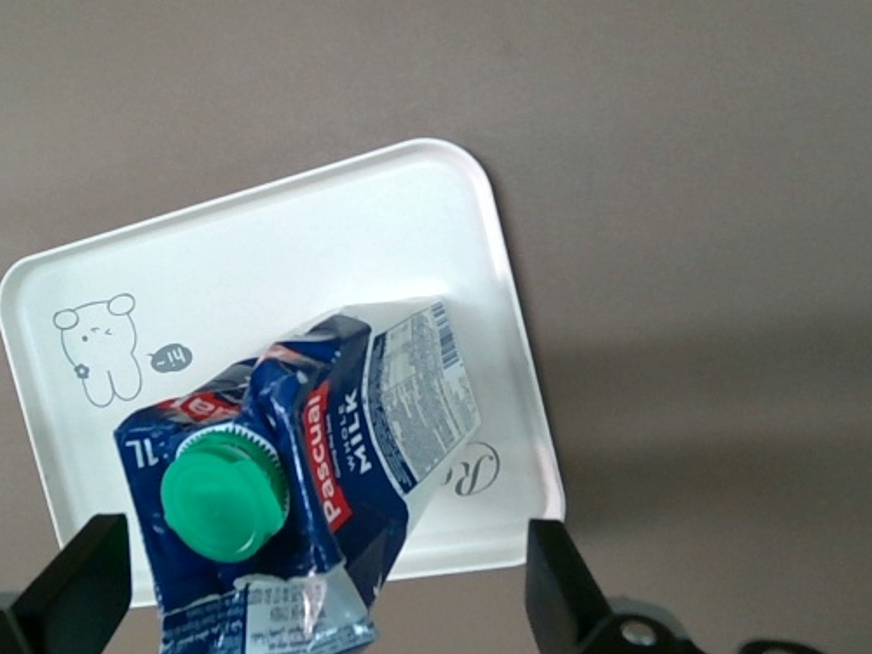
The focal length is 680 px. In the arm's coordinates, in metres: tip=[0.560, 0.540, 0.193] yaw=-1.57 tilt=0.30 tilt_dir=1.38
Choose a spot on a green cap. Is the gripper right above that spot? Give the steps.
Green cap: at (225, 497)
Spot straight below the gripper: (334, 536)
Error right in the image: about -0.026 m
Error up in the image: about 0.009 m
Image right, in the arm's axes = (cos(yaw), sin(yaw)) = (cos(-1.57), sin(-1.57)) = (0.001, -1.000)
Image up, in the arm's axes = (-sin(yaw), cos(yaw)) = (1.000, 0.001)
Move = error right * image right + error up * image up = -0.026 * (0.001, -1.000) + 0.009 * (1.000, 0.001) = (0.009, 0.026) m
Target = tip + move = (0.560, 0.540) + (0.009, 0.026) = (0.569, 0.566) m
Length of the move = sqrt(0.009^2 + 0.026^2) = 0.028 m
Lined up (within 0.02 m)? 0.028 >= 0.02, so no
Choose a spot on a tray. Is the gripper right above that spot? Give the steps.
Tray: at (178, 295)
Spot straight below the gripper: (334, 536)
Error right in the image: about -0.164 m
Error up in the image: about 0.044 m
Image right, in the arm's axes = (cos(yaw), sin(yaw)) = (cos(-1.57), sin(-1.57)) = (0.001, -1.000)
Image up, in the arm's axes = (-sin(yaw), cos(yaw)) = (1.000, 0.001)
Move = error right * image right + error up * image up = -0.164 * (0.001, -1.000) + 0.044 * (1.000, 0.001) = (0.044, 0.164) m
Target = tip + move = (0.560, 0.540) + (0.044, 0.164) = (0.604, 0.704) m
Length of the move = sqrt(0.044^2 + 0.164^2) = 0.170 m
Lined up (within 0.02 m)? 0.170 >= 0.02, so no
